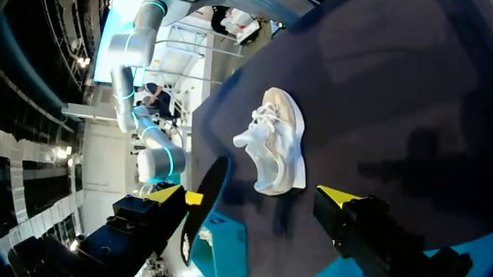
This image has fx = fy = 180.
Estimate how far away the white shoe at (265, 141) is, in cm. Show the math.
Physical size: about 16.5 cm
Opposite edges: (233, 142), (300, 141)
Size in the image = sqrt((300 - 233)^2 + (142 - 141)^2) = 67 px
Distance = focal length * physical size / size in the image = 180 * 16.5 / 67 = 44.3 cm
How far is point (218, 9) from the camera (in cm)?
233.4
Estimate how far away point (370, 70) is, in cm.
31.4
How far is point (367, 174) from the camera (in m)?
0.298
